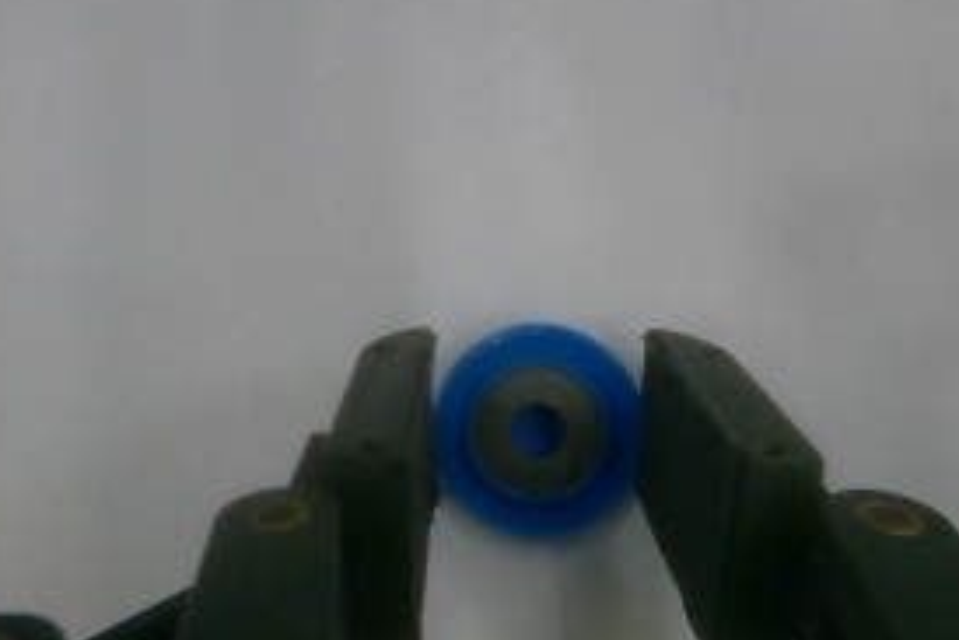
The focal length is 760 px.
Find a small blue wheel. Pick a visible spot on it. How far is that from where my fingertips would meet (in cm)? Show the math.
Where the fingertips would meet: pixel (527, 383), depth ≈ 11.2 cm
Small blue wheel: pixel (537, 431), depth ≈ 8.9 cm
Ahead = object depth − fingertip depth = 8.9 − 11.2 = -2.3 cm
Right of the fingertips ≈ -0.1 cm
Down from the fingertips ≈ 0.4 cm
Distance = √(ahead² + right² + down²) = √((-2.3)² + (-0.1)² + 0.4²) = 2.3 cm
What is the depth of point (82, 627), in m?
0.110
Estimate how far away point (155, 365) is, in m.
0.118
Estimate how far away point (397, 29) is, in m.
0.127
